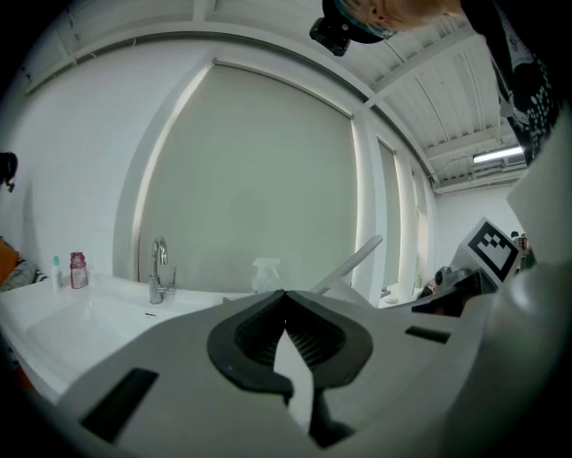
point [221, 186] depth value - 28 in
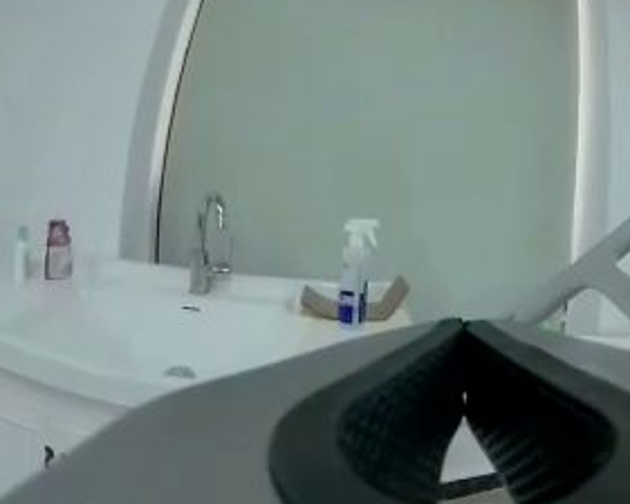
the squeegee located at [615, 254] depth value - 6 in
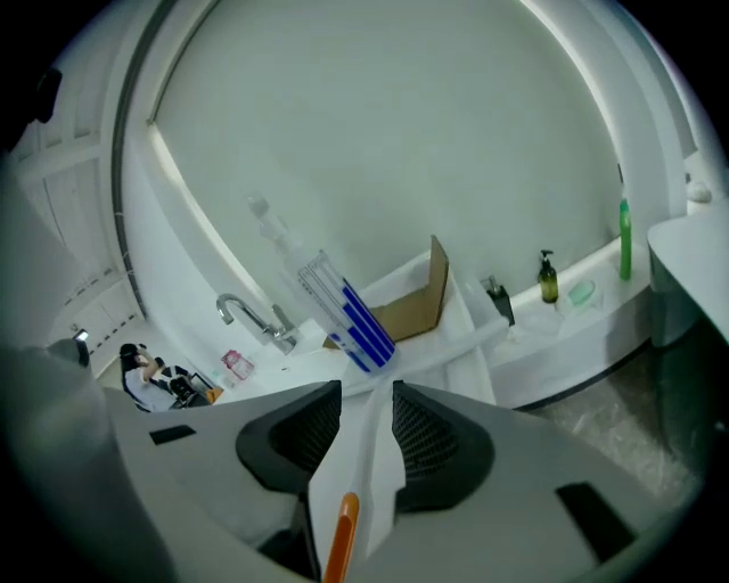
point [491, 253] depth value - 18 in
